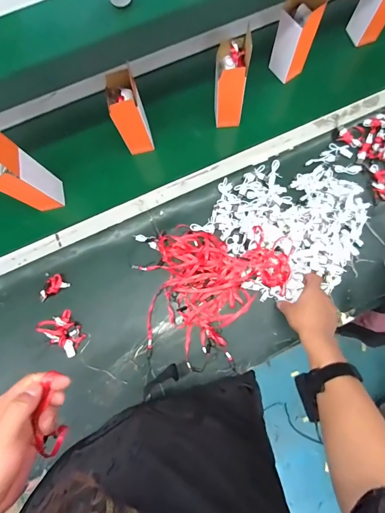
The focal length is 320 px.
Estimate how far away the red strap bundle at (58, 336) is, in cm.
67.3
